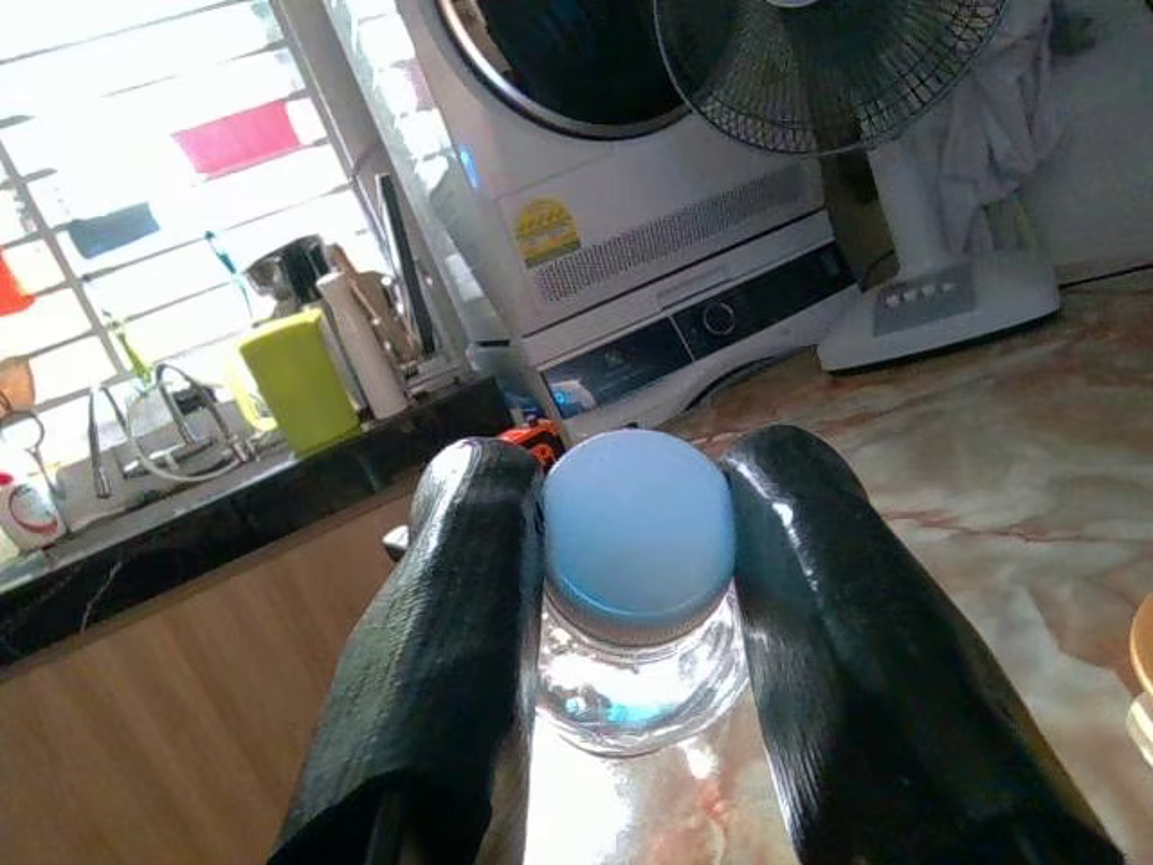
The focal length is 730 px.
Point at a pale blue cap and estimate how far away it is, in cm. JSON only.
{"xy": [638, 505], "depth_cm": 9.3}
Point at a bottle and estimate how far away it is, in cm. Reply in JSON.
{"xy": [658, 698], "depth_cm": 10.5}
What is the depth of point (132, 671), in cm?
101.6
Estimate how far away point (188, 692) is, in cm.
103.7
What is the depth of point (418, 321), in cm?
107.0
